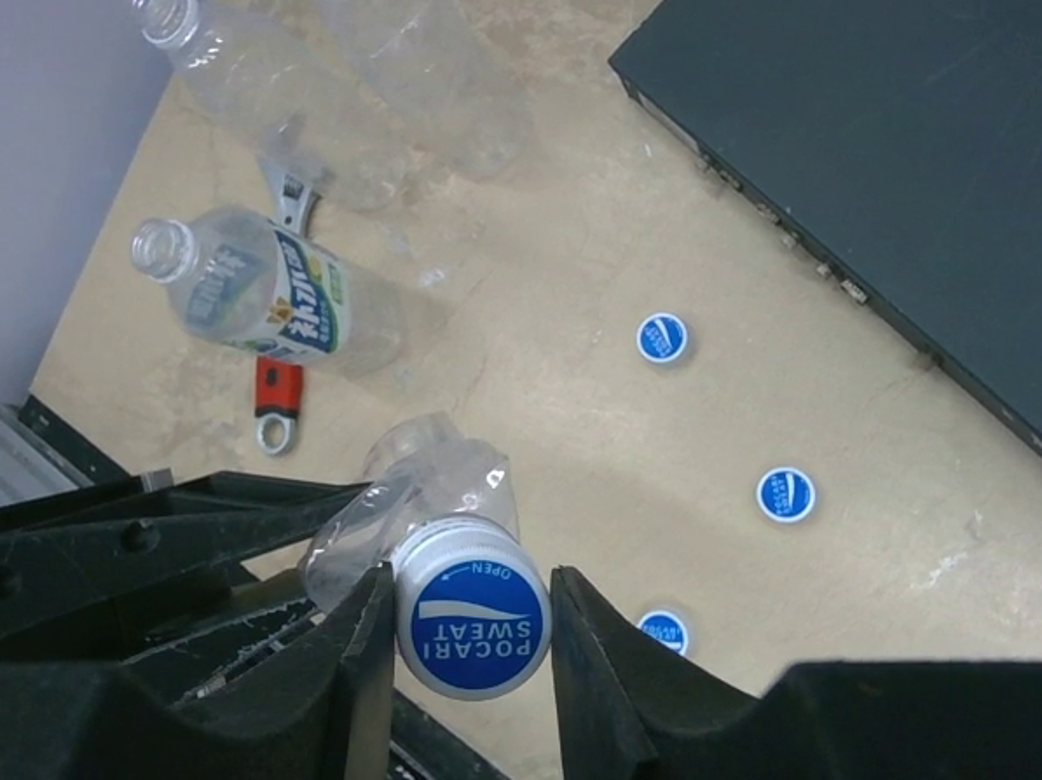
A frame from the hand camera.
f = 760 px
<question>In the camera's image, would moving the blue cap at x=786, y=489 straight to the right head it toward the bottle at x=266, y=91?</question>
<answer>no</answer>
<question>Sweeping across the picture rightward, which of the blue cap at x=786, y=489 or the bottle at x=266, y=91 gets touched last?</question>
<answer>the blue cap</answer>
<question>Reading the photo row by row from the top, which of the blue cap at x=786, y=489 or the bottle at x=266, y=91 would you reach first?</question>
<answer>the bottle</answer>
